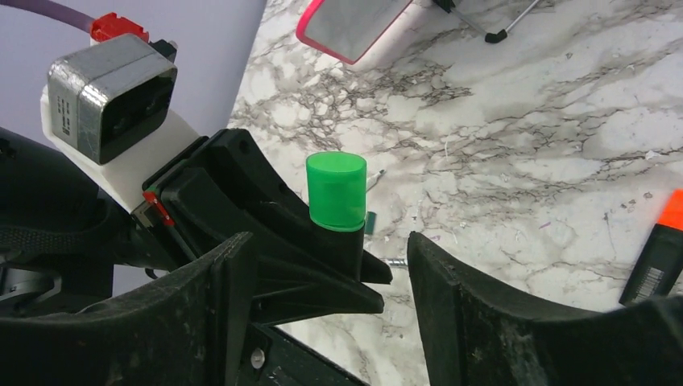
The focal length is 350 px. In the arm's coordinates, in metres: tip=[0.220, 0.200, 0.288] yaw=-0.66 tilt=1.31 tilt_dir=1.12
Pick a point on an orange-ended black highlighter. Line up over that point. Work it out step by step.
Orange-ended black highlighter: pixel (658, 268)
Spot straight below the gripper: (508, 289)
Error right in the image ≈ 0.118 m
Error up in the image ≈ 0.007 m
Image right, in the arm's axes = (cos(yaw), sin(yaw)) = (cos(-0.66), sin(-0.66)) = (0.790, -0.613)
Image up, in the arm's axes = (-sin(yaw), cos(yaw)) = (0.613, 0.790)
Move = error right × image right + error up × image up = 0.118 × (0.790, -0.613) + 0.007 × (0.613, 0.790) = (0.098, -0.067) m
Target = tip + move = (0.220, 0.200) + (0.098, -0.067) = (0.318, 0.133) m
Length of the move = √(0.098² + (-0.067)²) = 0.119 m
Lined up before the move (within 0.02 m)? 0.119 ≥ 0.02, so no
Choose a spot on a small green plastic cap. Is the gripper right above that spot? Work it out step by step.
Small green plastic cap: pixel (335, 168)
Spot straight below the gripper: (508, 289)
Error right in the image ≈ 0.009 m (measured in the arm's xy plane; from this camera angle, the point appears left of the landing spot)
Error up in the image ≈ 0.028 m
Image right, in the arm's axes = (cos(yaw), sin(yaw)) = (cos(-0.66), sin(-0.66)) = (0.790, -0.613)
Image up, in the arm's axes = (-sin(yaw), cos(yaw)) = (0.613, 0.790)
Move = error right × image right + error up × image up = 0.009 × (0.790, -0.613) + 0.028 × (0.613, 0.790) = (0.024, 0.017) m
Target = tip + move = (0.220, 0.200) + (0.024, 0.017) = (0.244, 0.217) m
Length of the move = √(0.024² + 0.017²) = 0.029 m
Lined up (within 0.02 m)? 0.029 ≥ 0.02, so no
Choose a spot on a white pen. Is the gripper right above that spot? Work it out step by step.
White pen: pixel (378, 174)
Spot straight below the gripper: (508, 289)
Error right in the image ≈ -0.142 m
Error up in the image ≈ 0.165 m
Image right, in the arm's axes = (cos(yaw), sin(yaw)) = (cos(-0.66), sin(-0.66)) = (0.790, -0.613)
Image up, in the arm's axes = (-sin(yaw), cos(yaw)) = (0.613, 0.790)
Move = error right × image right + error up × image up = -0.142 × (0.790, -0.613) + 0.165 × (0.613, 0.790) = (-0.011, 0.217) m
Target = tip + move = (0.220, 0.200) + (-0.011, 0.217) = (0.209, 0.417) m
Length of the move = √((-0.011)² + 0.217²) = 0.217 m
Lined up (within 0.02 m)? 0.217 ≥ 0.02, so no
